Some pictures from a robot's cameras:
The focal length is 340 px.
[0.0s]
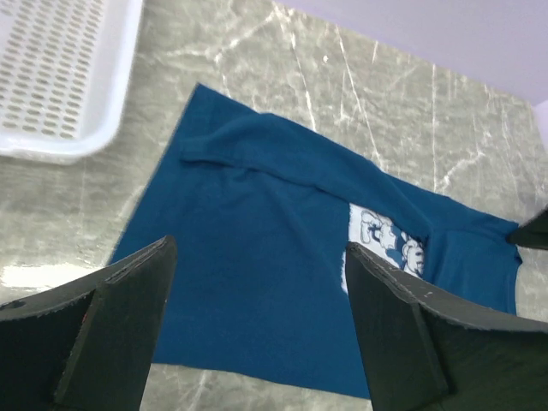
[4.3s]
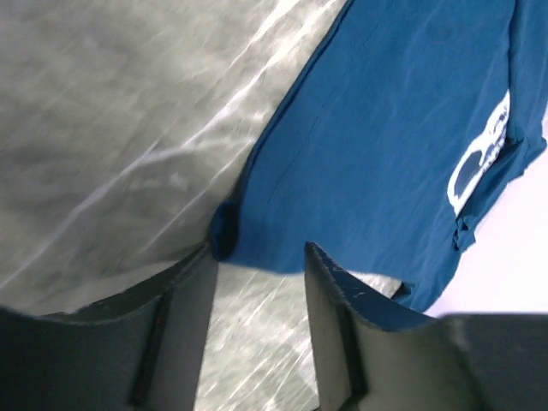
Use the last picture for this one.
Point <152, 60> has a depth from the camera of 94 mm.
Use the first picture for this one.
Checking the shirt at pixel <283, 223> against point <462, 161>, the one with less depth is the shirt at pixel <283, 223>.
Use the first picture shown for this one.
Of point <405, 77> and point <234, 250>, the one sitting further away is point <405, 77>.
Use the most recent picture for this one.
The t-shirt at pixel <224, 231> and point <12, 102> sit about 89 mm from each other.
